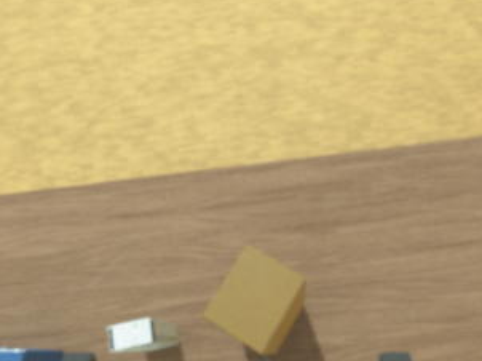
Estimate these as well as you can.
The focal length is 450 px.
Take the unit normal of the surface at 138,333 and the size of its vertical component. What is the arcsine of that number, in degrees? 90
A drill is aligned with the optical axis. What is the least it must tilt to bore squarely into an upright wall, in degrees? 68
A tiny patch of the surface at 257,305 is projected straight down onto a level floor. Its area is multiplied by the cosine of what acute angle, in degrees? 0
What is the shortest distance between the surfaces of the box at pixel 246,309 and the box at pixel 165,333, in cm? 5.2
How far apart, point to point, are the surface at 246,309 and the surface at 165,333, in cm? 13.5
